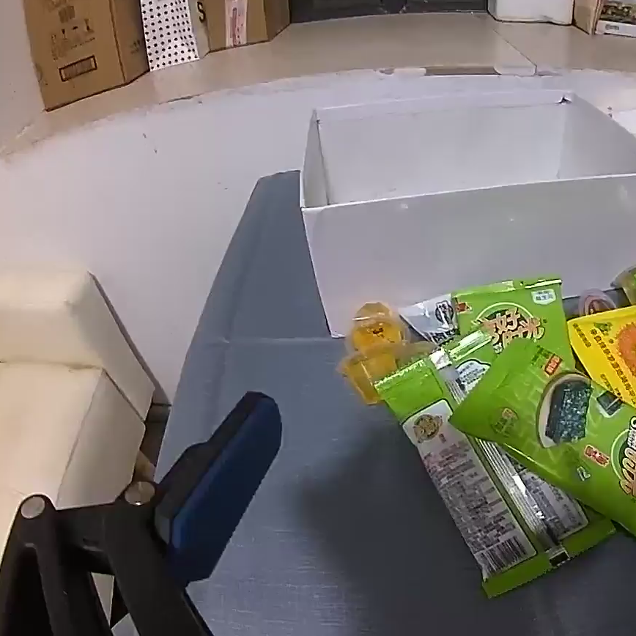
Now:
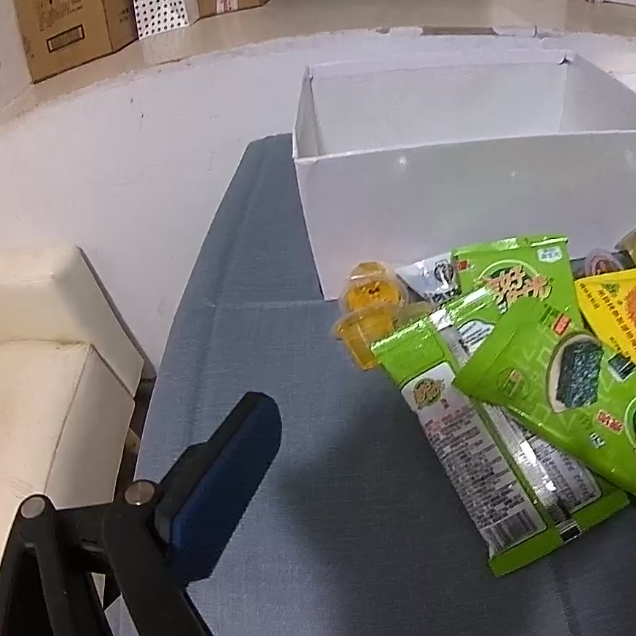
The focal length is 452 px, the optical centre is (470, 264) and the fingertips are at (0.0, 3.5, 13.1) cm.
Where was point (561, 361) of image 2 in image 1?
[551, 399]
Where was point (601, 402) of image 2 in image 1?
[588, 437]
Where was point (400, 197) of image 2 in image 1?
[403, 240]
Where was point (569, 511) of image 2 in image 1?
[558, 538]
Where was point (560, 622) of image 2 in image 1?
out of view
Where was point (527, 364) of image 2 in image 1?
[519, 403]
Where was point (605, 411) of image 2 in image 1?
[592, 446]
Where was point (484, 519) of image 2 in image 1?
[478, 544]
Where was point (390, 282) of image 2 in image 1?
[393, 323]
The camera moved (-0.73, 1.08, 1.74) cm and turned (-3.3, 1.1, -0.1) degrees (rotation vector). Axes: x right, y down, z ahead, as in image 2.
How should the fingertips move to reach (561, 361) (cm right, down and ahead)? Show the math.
Same point in image 1: (551, 399)
Lens distortion: small
Without the rotation = (551, 399) rotated by (3.3, -1.1, 0.1) degrees = (541, 371)
Disparity in x = 541 - 561 = -20 px
Pixels from centre = 541 - 470 = 71 px
Depth = (focal length × move right - pixels from centre × move ahead) / disparity = (452 × (-0.73) - 71 × 1.74) / (-20) = (-329.96 - 123.54) / (-20) = -453.5 / (-20) = 22.7 cm
Right of the camera ≈ 4.7 cm
Down from the camera ≈ 5.0 cm
From the fingertips = (right, down, depth) - fingertips = (4.7, 5.0, 22.7) - (0.0, 3.5, 13.1) = (4.7, 1.5, 9.6) cm
Between the fingers? no
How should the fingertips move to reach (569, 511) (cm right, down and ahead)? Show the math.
Same point in image 1: (558, 538)
Lens distortion: large, but it has little effect on this depth
Without the rotation = (558, 538) rotated by (3.3, -1.1, 0.1) degrees = (546, 503)
Disparity in x = 546 - 569 = -23 px
Pixels from centre = 546 - 470 = 76 px
Depth = (focal length × move right - pixels from centre × move ahead) / disparity = (452 × (-0.73) - 76 × 1.74) / (-23) = (-329.96 - 132.24) / (-23) = -462.2 / (-23) = 20.1 cm
Right of the camera ≈ 5.0 cm
Down from the camera ≈ 12.6 cm
From the fingertips = (right, down, depth) - fingertips = (5.0, 12.6, 20.1) - (0.0, 3.5, 13.1) = (5.0, 9.1, 7.0) cm
Between the fingers? no
